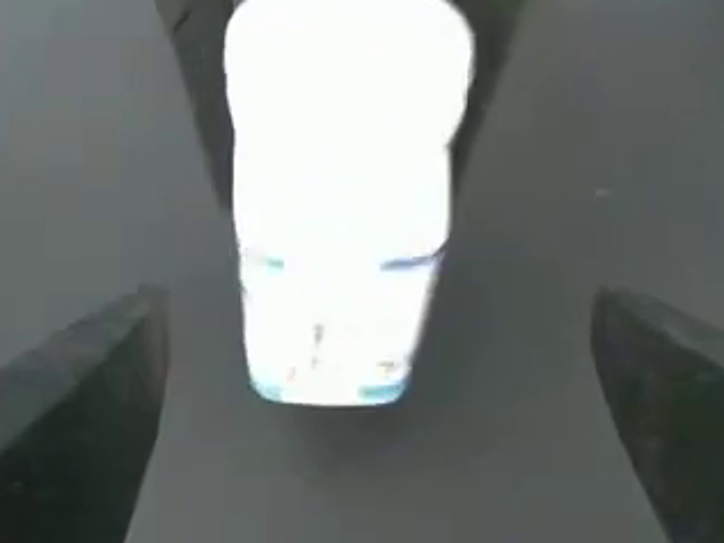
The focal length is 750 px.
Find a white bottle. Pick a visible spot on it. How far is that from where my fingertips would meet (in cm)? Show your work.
Where the fingertips would meet: at (377, 330), depth ≈ 11.0 cm
White bottle: at (351, 44), depth ≈ 12.0 cm
Forward = object depth - fingertip depth = 12.0 - 11.0 = 1.0 cm
Right of the fingertips ≈ -0.3 cm
Down from the fingertips ≈ -4.4 cm
Distance = √(forward² + right² + down²) = √(1.0² + (-0.3)² + (-4.4)²) = 4.5 cm
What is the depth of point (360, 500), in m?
0.189
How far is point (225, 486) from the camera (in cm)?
19.4
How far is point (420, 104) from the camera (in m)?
0.112
